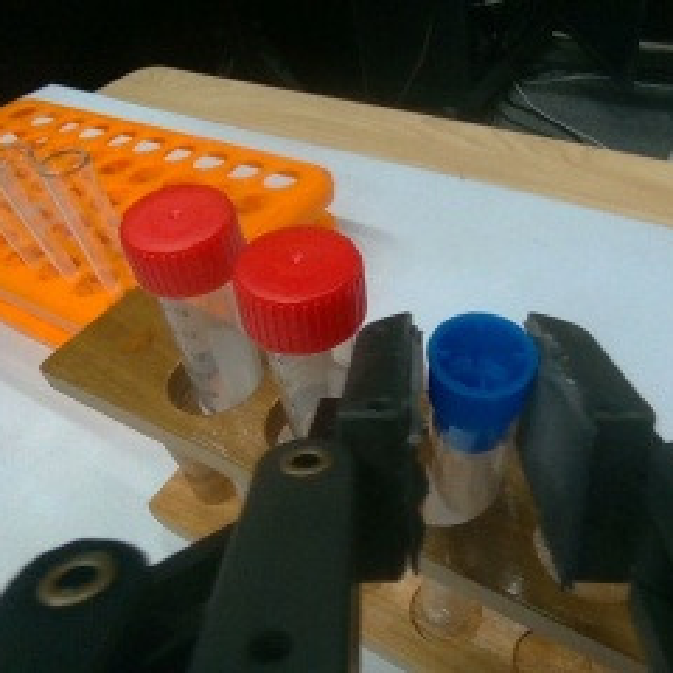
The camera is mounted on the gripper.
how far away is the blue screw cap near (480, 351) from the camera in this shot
81 mm

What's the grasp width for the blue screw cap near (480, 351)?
13 mm

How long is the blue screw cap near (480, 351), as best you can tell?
19 mm

